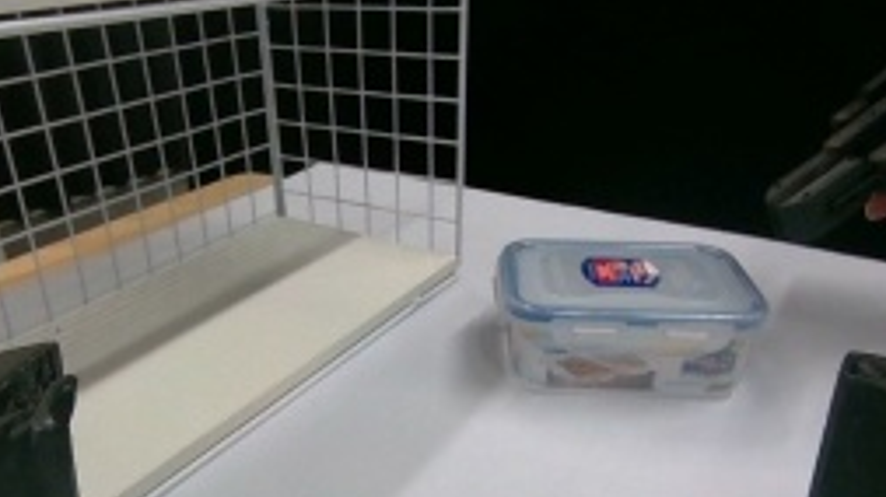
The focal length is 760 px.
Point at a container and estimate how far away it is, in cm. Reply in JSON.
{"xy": [628, 306], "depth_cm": 35.9}
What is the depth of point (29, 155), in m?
0.575
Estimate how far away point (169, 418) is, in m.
0.352
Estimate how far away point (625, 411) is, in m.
0.373
